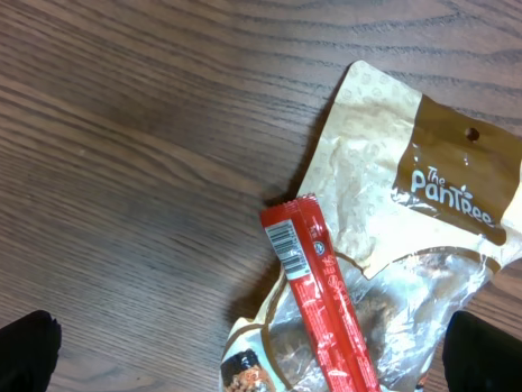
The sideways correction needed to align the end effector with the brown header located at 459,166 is 11.5 cm right.
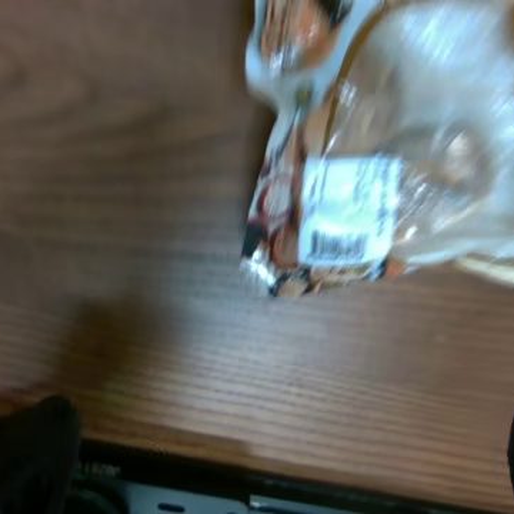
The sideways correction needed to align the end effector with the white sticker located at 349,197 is 2.6 cm right.
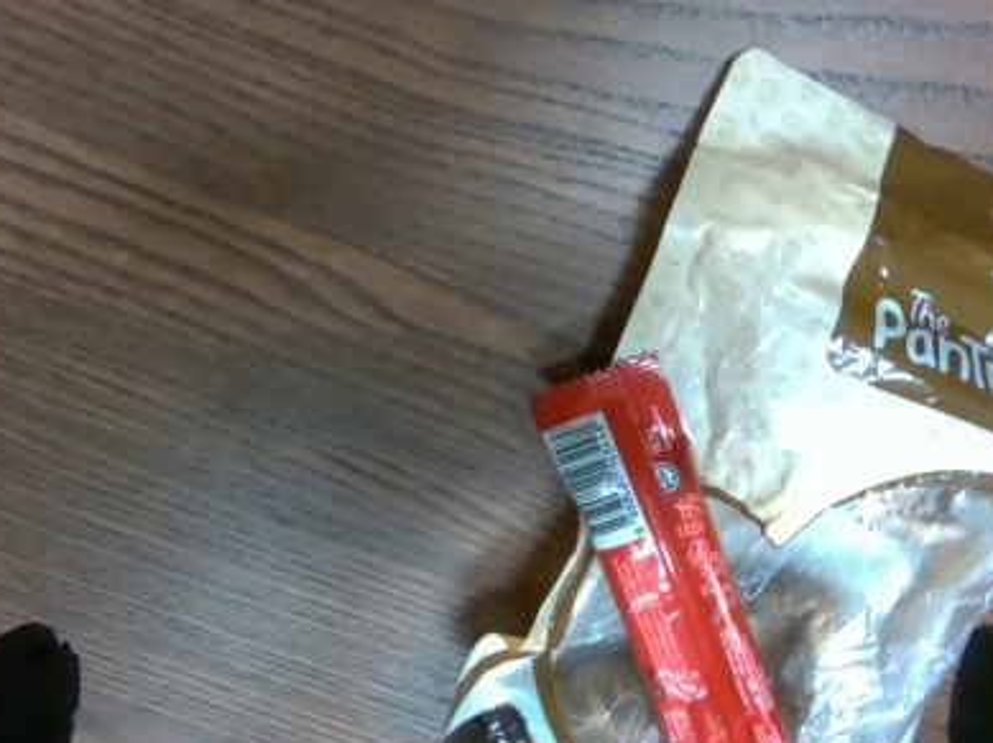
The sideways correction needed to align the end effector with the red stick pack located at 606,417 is 2.7 cm right.
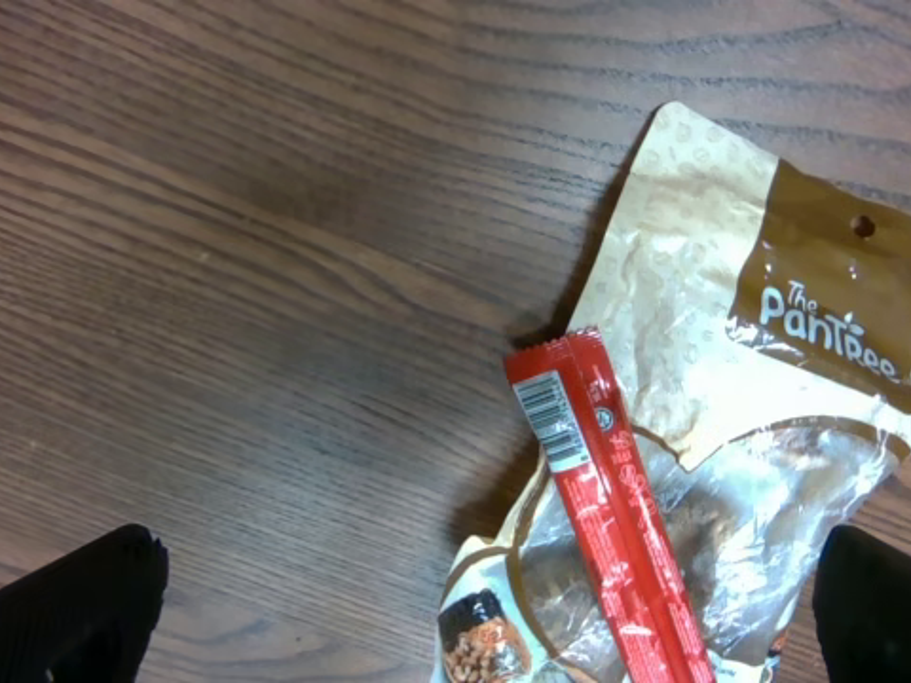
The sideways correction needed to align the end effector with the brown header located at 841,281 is 11.5 cm right.
